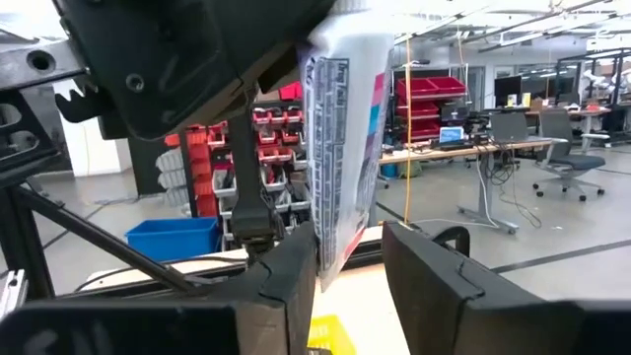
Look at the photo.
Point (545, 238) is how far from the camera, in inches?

The depth of point (545, 238) is 101.0 in.

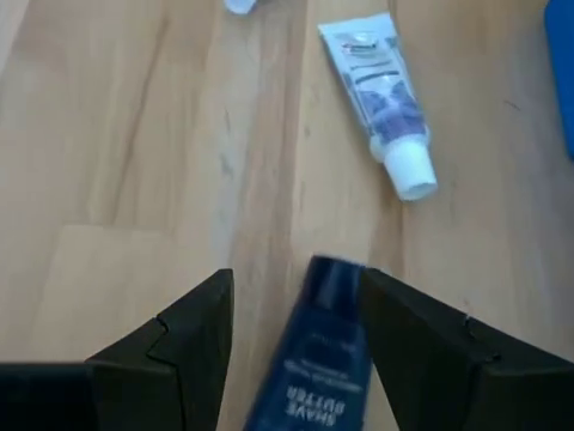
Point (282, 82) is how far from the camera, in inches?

The depth of point (282, 82) is 7.1 in.

